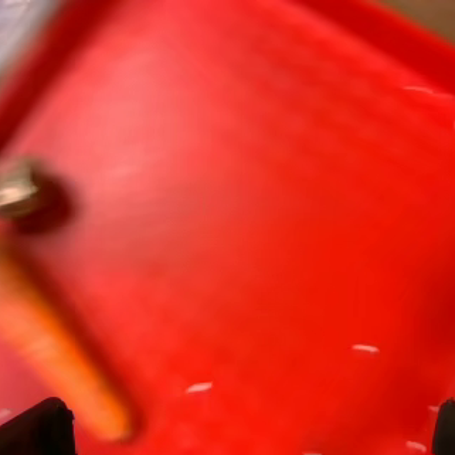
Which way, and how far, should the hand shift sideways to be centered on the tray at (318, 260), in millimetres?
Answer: Right by 33 mm.
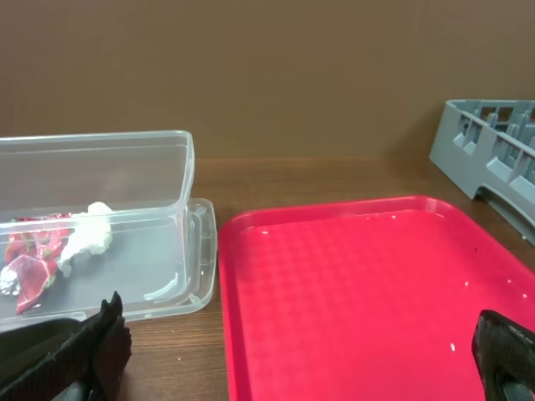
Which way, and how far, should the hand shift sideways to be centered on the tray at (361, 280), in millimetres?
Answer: Right by 61 mm.
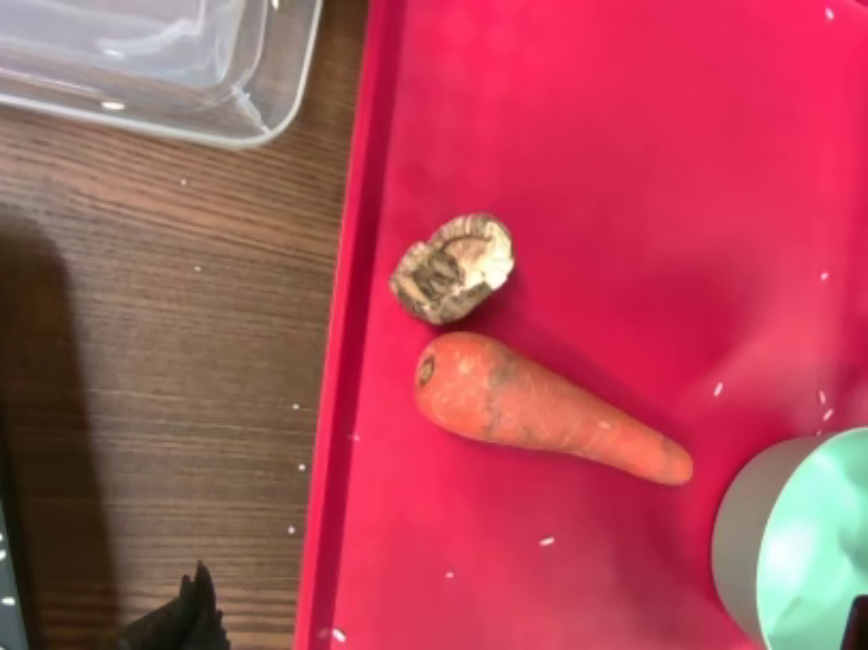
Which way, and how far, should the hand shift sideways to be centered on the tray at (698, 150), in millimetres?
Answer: Right by 74 mm.
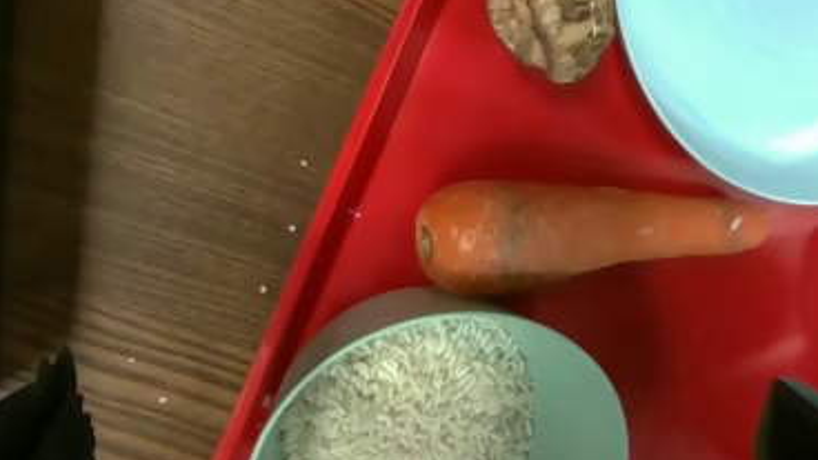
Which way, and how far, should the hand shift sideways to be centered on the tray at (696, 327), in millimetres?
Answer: Right by 108 mm.
